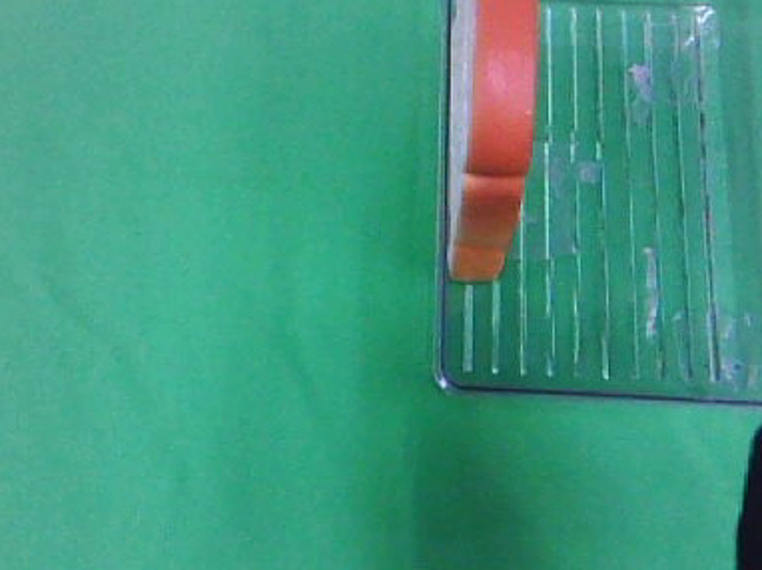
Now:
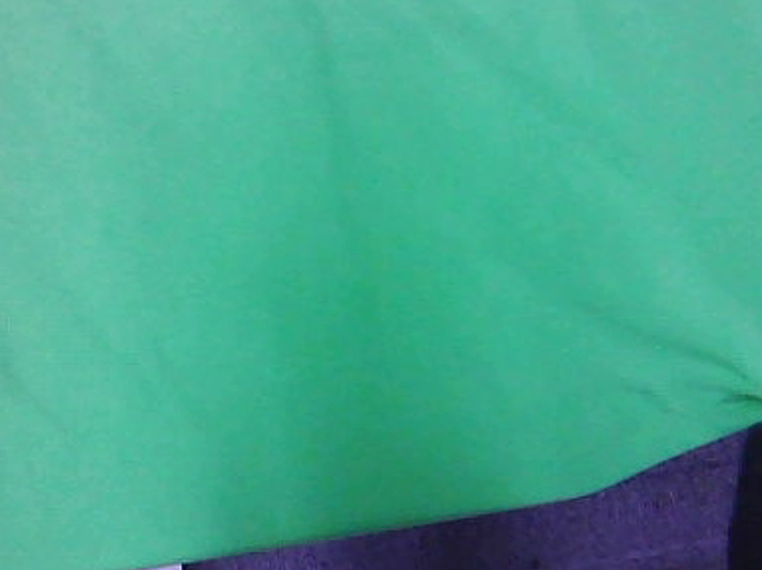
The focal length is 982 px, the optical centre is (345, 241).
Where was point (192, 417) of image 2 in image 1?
out of view
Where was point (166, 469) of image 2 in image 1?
out of view
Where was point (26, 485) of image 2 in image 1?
out of view
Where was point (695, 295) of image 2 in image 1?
out of view
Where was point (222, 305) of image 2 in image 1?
out of view
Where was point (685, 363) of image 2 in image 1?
out of view
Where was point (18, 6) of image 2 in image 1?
[114, 411]
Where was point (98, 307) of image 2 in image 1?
out of view
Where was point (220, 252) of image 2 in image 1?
out of view
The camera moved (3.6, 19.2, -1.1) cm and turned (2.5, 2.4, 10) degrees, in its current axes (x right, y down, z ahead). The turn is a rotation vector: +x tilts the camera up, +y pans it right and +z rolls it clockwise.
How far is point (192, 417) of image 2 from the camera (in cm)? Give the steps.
In image 1: out of view, so can't triangulate
Depth by eye ~ 33.9 cm
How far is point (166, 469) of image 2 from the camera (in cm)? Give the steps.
In image 1: out of view, so can't triangulate
Depth by eye ~ 33.3 cm
